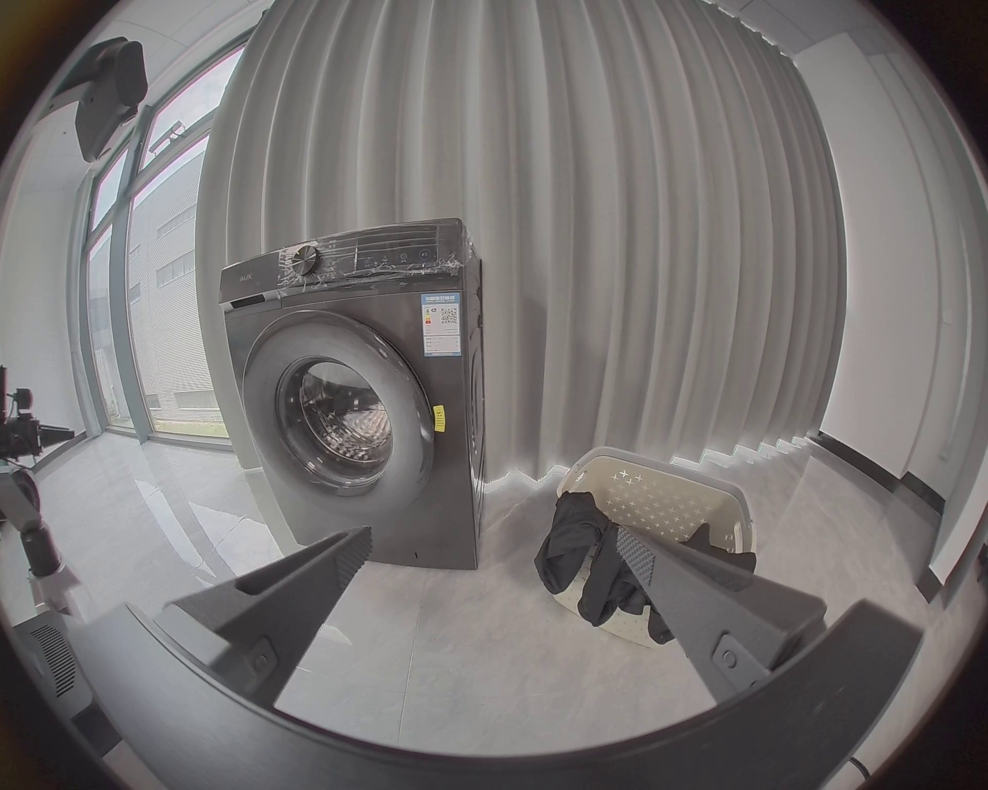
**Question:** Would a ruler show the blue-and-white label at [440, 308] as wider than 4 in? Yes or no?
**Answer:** no

